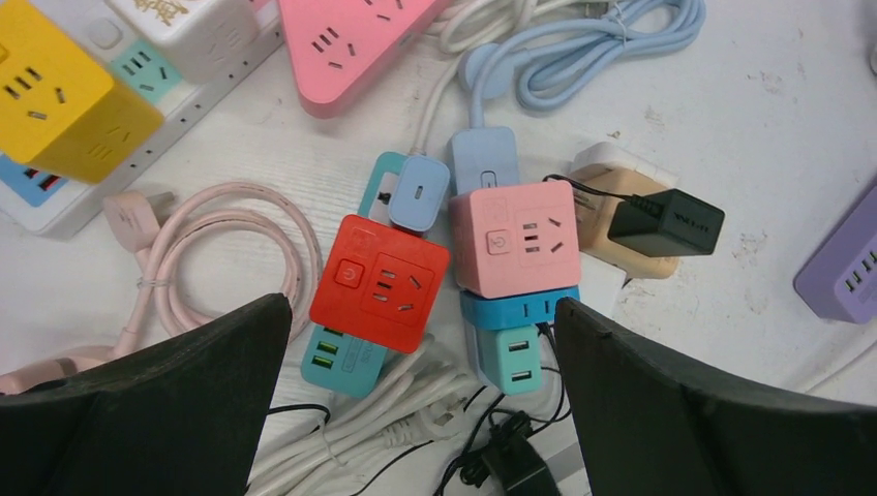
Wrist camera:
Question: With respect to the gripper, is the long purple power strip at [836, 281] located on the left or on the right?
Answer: right

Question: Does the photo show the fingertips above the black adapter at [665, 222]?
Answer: no

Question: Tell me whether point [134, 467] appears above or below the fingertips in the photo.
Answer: below

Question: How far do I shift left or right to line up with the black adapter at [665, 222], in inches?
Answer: 4.7 inches right

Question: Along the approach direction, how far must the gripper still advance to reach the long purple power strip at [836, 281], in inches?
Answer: 5.0 inches

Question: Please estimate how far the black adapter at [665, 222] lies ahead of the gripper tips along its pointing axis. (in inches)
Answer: 2.9 inches

